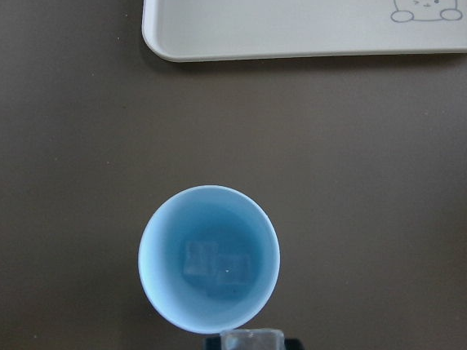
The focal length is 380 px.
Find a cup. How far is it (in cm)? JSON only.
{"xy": [211, 256], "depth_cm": 27.5}
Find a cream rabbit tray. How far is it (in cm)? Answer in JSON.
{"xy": [212, 8], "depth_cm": 34.5}
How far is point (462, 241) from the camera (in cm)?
27.3
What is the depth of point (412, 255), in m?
0.273
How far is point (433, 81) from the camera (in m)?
0.310
